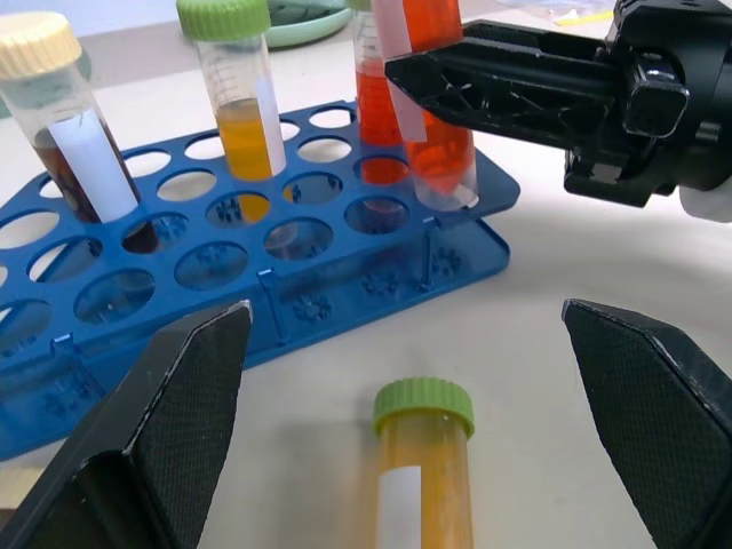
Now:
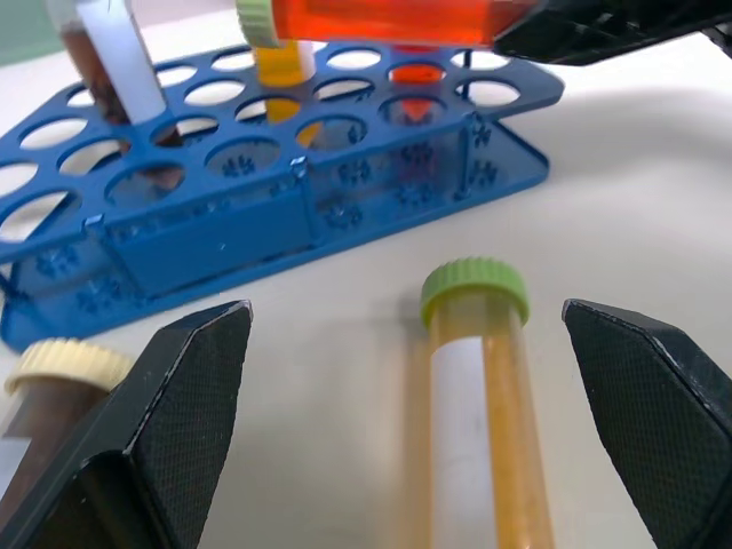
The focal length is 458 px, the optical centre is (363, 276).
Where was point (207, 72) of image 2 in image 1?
[180, 161]
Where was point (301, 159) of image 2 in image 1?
[268, 271]
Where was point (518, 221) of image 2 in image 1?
[479, 314]
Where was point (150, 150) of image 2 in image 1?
[120, 254]
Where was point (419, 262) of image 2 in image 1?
[383, 359]
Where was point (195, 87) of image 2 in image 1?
[168, 178]
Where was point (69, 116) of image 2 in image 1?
[40, 209]
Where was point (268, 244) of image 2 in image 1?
hidden
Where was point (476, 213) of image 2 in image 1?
[439, 304]
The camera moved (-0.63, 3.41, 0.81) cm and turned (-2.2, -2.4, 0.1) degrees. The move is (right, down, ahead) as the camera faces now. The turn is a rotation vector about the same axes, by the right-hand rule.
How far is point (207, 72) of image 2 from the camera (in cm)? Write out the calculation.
Same point in image 1: (180, 161)
Lens distortion: small
Corrected for the turn = (180, 161) rotated by (2.2, 2.4, -0.1) degrees = (200, 144)
Disparity in y = 144 - 72 = 72 px
Pixels from centre = 144 - 276 = -132 px
Depth = (focal length · move down - pixels from centre · move ahead) / disparity = (458 · 3.41 - (-132) · 0.81) / 72 = (1561.78 - (-106.92)) / 72 = 1668.7 / 72 = 23.2 cm
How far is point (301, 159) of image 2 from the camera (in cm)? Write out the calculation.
Same point in image 1: (268, 271)
Lens distortion: small
Corrected for the turn = (268, 271) rotated by (2.2, 2.4, -0.1) degrees = (288, 254)
Disparity in y = 254 - 159 = 95 px
Pixels from centre = 254 - 276 = -22 px
Depth = (focal length · move down - pixels from centre · move ahead) / disparity = (458 · 3.41 - (-22) · 0.81) / 95 = (1561.78 - (-17.82)) / 95 = 1579.6 / 95 = 16.6 cm
